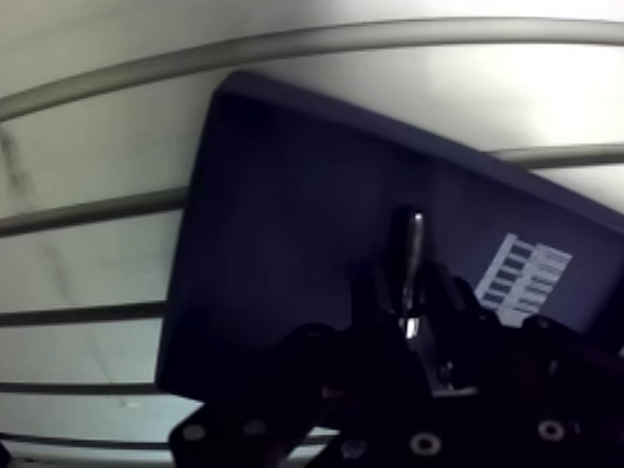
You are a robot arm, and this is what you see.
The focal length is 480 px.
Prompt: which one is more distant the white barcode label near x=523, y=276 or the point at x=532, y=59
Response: The white barcode label near x=523, y=276

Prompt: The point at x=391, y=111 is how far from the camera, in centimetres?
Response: 16.0 centimetres

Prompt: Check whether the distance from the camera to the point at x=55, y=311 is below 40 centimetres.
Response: Yes

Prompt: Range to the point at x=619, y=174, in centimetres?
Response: 17.1 centimetres

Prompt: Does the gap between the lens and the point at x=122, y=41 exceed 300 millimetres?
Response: No

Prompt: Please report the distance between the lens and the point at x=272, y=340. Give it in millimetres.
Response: 200 millimetres

